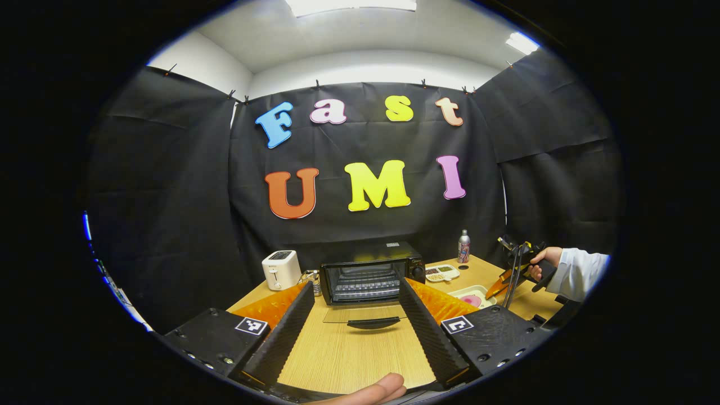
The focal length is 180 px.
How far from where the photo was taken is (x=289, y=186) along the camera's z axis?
922 mm

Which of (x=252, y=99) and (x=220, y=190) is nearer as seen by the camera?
(x=220, y=190)

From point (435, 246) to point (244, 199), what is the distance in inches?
44.10

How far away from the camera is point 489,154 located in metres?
0.936

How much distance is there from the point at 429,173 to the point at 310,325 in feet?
3.223

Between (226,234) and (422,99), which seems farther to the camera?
(422,99)

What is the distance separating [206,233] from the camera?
2.201ft

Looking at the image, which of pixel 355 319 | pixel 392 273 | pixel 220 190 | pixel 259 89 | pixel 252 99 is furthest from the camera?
pixel 259 89

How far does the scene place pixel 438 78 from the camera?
40.81 inches

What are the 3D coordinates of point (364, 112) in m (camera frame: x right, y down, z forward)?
(0.039, -0.643, 0.954)

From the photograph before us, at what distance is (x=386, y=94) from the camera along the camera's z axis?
961mm

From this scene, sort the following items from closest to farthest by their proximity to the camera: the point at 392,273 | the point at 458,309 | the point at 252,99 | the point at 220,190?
1. the point at 458,309
2. the point at 392,273
3. the point at 220,190
4. the point at 252,99

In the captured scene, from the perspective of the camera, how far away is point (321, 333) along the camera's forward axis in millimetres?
378

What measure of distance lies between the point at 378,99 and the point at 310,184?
2.462 ft

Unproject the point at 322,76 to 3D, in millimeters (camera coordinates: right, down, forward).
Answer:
(-286, -1181, 1063)

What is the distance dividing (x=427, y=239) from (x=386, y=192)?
14.86 inches

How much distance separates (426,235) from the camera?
3.041 feet

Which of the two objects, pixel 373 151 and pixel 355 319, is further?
pixel 373 151

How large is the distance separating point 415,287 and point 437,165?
38.82 inches

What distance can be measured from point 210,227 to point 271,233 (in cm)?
36.5

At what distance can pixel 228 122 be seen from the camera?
79.2cm

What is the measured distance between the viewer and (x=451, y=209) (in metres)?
0.934

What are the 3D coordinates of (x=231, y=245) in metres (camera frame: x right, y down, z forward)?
(-0.717, 0.255, 0.811)
